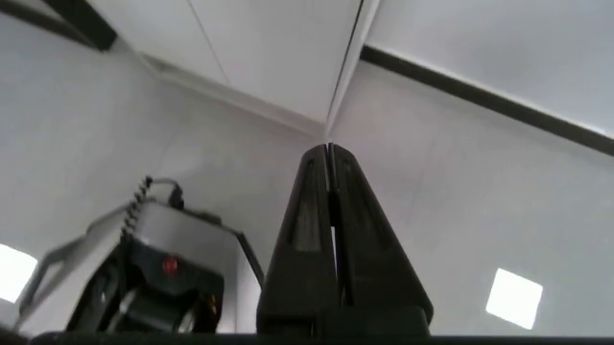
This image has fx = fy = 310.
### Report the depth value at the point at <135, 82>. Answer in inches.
40.7 inches

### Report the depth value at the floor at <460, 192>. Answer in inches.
37.9 inches

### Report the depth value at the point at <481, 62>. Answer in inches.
33.5 inches

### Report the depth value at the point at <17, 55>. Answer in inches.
41.7 inches

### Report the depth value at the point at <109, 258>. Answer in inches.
29.5 inches

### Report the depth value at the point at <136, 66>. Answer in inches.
41.0 inches

